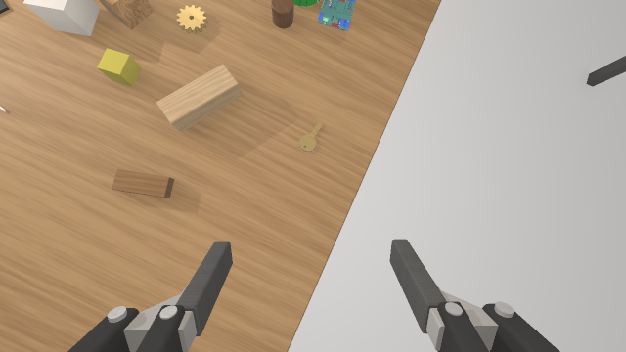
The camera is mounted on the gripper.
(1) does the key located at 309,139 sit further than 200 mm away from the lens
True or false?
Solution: true
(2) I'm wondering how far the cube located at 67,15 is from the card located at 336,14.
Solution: ~388 mm
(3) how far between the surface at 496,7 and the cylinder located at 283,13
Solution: ~1491 mm
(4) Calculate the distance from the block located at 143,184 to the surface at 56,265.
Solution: ~147 mm
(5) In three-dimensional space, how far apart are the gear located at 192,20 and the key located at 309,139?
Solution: ~260 mm
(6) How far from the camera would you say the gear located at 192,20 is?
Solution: ~406 mm
